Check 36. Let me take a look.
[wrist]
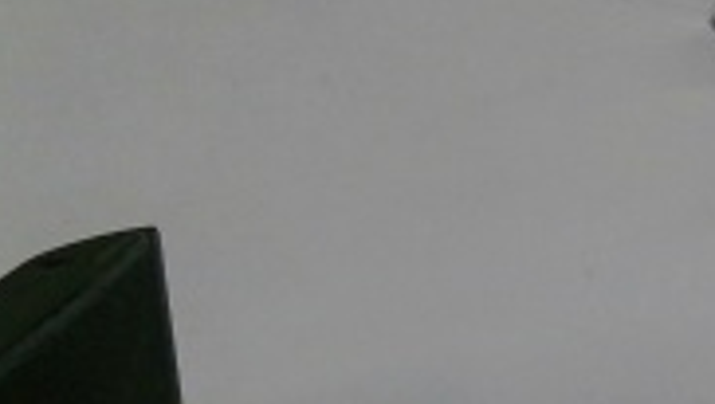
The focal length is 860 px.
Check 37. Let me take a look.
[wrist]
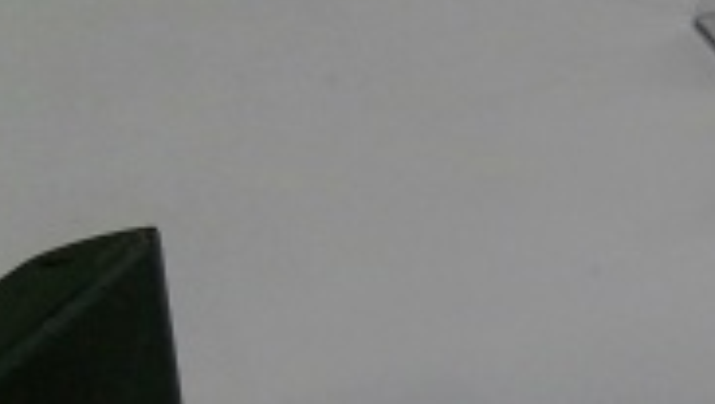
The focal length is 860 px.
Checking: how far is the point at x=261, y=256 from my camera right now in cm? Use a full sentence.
The distance between the lens and the point at x=261, y=256 is 22.8 centimeters.
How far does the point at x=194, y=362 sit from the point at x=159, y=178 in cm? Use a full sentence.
The point at x=159, y=178 and the point at x=194, y=362 sit about 6.2 centimeters from each other.
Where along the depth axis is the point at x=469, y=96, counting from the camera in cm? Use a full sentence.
Looking through the camera, the point at x=469, y=96 is about 27.3 centimeters away.
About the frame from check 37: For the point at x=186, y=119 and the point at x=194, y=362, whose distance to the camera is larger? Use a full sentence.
From the camera's viewpoint, the farther of the point at x=186, y=119 and the point at x=194, y=362 is the point at x=186, y=119.
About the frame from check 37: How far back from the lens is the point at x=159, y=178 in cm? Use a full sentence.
The camera's distance to the point at x=159, y=178 comes out to 24.8 centimeters.
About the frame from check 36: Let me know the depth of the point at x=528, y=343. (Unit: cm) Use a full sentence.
The point at x=528, y=343 lies at roughly 20.8 centimeters from the camera.
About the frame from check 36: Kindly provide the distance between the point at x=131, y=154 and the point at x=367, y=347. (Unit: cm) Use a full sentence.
distance from the point at x=131, y=154 to the point at x=367, y=347 is roughly 9.2 centimeters
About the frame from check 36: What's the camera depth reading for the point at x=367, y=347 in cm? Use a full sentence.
The image puts the point at x=367, y=347 at a depth of 20.9 centimeters.
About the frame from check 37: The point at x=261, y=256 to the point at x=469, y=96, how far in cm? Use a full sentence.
The Euclidean distance from the point at x=261, y=256 to the point at x=469, y=96 measures 8.9 centimeters.
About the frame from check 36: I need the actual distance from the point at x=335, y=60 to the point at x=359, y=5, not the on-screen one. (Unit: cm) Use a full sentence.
A string stretched from the point at x=335, y=60 to the point at x=359, y=5 would measure 3.2 centimeters.
